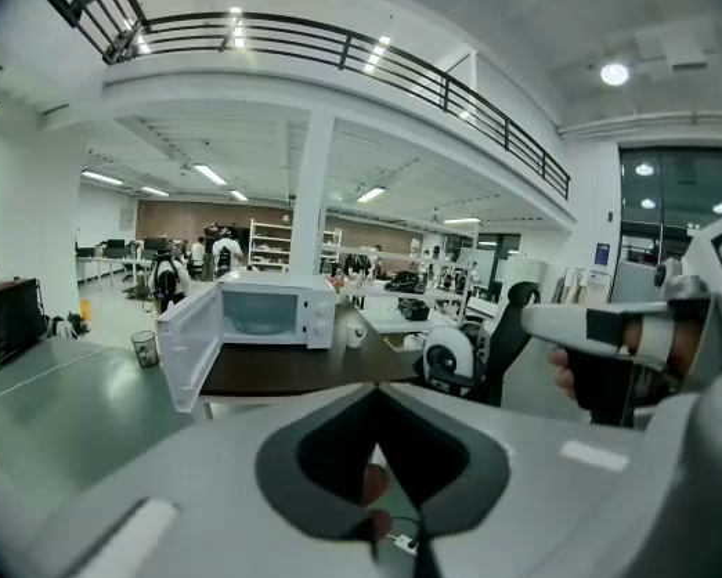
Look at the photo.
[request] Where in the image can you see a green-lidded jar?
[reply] No green-lidded jar visible.
